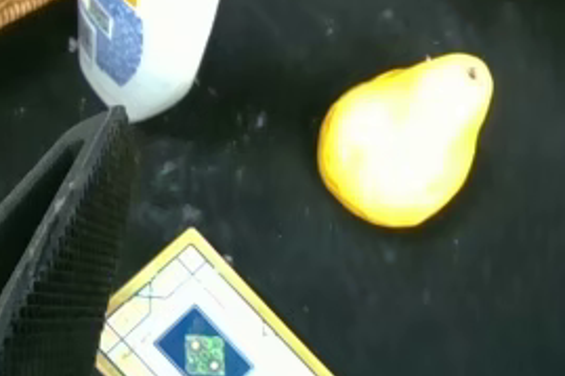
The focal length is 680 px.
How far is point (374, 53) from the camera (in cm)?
35.6
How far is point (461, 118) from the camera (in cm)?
27.5
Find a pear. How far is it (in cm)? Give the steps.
Pixel: (400, 131)
Edge pixels: (373, 221), (421, 64)
Apparent size = sqrt((421 - 373)^2 + (221 - 64)^2) = 164 px
Physical size: about 7.1 cm
Distance = focal length * physical size / apparent size = 680 * 7.1 / 164 = 29.4 cm
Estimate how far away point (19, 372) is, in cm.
7.2
